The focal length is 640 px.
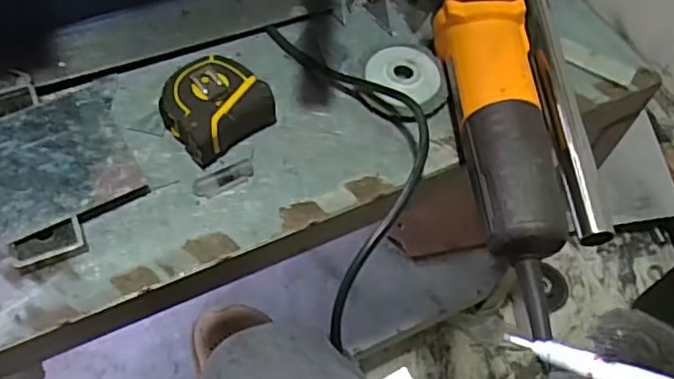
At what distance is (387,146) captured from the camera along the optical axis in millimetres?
491

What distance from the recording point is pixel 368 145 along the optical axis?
49.0cm

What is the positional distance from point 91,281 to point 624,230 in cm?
94.7

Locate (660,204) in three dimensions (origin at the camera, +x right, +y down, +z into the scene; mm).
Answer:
(535, 25, 1058)

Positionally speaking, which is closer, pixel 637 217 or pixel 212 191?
pixel 212 191

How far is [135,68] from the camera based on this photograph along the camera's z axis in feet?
1.66

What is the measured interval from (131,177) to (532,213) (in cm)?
27.0

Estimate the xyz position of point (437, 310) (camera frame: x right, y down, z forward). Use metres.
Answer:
(0.130, 0.157, 0.828)

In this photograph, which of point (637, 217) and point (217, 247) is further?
point (637, 217)

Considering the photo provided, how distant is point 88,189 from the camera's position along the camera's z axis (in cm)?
43.6

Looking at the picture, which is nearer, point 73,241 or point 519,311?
point 73,241

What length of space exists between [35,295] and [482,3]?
0.37m

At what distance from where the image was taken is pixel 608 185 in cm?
108.4

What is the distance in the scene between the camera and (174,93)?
460mm

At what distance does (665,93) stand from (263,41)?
1014mm

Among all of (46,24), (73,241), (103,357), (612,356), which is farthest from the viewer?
(103,357)

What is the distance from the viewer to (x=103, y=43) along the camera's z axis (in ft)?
1.67

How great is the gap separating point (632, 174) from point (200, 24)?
82.7cm

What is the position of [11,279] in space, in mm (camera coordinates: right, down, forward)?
(-209, 58, 411)

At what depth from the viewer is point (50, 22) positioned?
0.51 metres

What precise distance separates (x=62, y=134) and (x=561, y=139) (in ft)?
1.20

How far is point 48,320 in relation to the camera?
0.40 m

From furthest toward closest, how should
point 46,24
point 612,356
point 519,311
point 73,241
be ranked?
point 519,311 → point 46,24 → point 73,241 → point 612,356
